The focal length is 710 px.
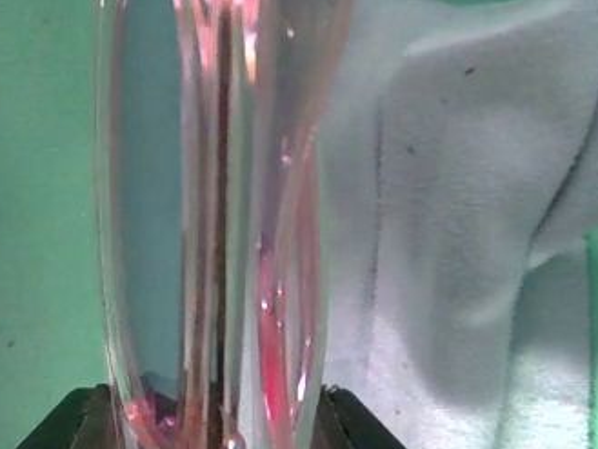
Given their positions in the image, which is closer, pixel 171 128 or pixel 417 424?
pixel 171 128

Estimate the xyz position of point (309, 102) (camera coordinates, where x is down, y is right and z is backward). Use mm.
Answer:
(-16, 1, -90)

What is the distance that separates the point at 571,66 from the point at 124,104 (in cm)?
5.6

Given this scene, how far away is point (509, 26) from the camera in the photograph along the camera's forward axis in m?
0.090

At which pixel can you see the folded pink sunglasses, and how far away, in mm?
(213, 153), 91 mm

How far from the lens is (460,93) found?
0.096m

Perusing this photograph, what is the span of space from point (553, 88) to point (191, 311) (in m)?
0.054

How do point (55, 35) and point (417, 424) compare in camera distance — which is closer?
point (55, 35)

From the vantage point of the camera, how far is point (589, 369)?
101 millimetres

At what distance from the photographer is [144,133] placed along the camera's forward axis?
0.093 m

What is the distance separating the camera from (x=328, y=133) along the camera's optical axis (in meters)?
0.102

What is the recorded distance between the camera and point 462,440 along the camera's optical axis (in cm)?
11.0

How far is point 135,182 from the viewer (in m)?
0.096

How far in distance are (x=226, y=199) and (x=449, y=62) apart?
35 mm

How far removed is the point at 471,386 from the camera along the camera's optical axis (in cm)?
10.7

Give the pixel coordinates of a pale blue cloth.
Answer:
[477, 264]

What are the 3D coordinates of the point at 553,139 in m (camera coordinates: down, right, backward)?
(-0.011, 0.031, -0.092)
